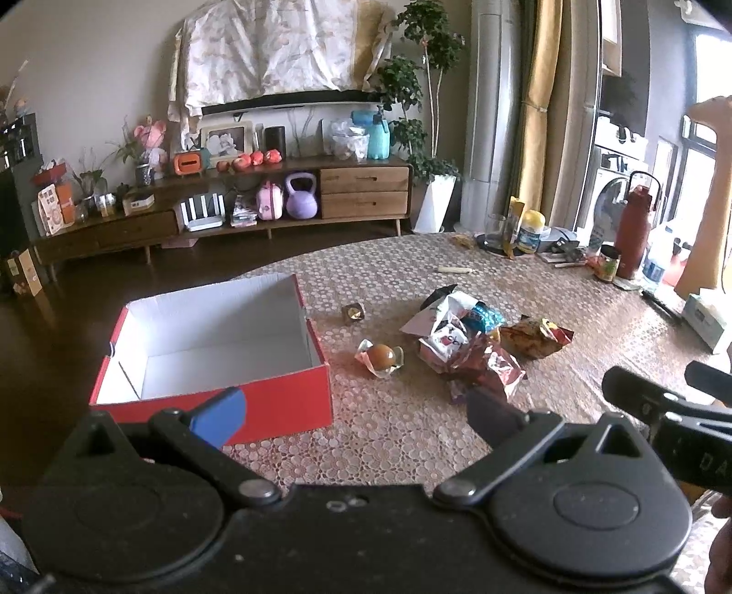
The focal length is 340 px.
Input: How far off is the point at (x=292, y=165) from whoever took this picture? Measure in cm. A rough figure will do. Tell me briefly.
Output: From where the picture was taken, the point at (x=292, y=165) is about 178 centimeters away.
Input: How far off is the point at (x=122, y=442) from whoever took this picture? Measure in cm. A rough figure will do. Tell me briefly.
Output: From where the picture was taken, the point at (x=122, y=442) is about 7 centimeters away.
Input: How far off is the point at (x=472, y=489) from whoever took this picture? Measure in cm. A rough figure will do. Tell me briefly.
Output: From where the picture was taken, the point at (x=472, y=489) is about 6 centimeters away.
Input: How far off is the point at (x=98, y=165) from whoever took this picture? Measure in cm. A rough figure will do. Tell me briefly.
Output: From where the picture was taken, the point at (x=98, y=165) is about 164 centimeters away.
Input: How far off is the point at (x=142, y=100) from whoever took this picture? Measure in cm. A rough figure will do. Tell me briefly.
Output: From where the picture was taken, the point at (x=142, y=100) is about 150 centimeters away.
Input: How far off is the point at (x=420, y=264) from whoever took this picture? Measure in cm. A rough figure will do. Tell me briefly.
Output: From where the picture was taken, the point at (x=420, y=264) is about 77 centimeters away.
